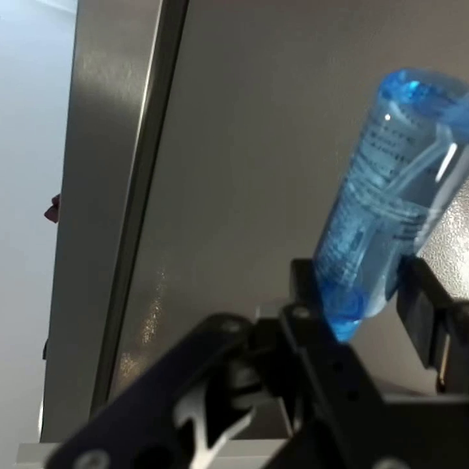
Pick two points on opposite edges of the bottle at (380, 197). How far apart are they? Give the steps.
Real size ≈ 3.1 cm
Edge pixels: (345, 174), (432, 231)
Apparent size = √((432 − 345)² + (231 − 174)²) = 104 px
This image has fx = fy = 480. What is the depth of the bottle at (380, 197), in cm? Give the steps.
Depth = focal length × real size ÷ apparent size = 480 × 3.1 ÷ 104 = 14.3 cm
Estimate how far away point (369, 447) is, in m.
0.073
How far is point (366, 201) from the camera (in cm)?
14.0
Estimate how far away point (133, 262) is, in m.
0.499
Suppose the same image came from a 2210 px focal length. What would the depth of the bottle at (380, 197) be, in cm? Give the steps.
Depth = focal length × real size ÷ apparent size = 2210 × 3.1 ÷ 104 = 65.9 cm
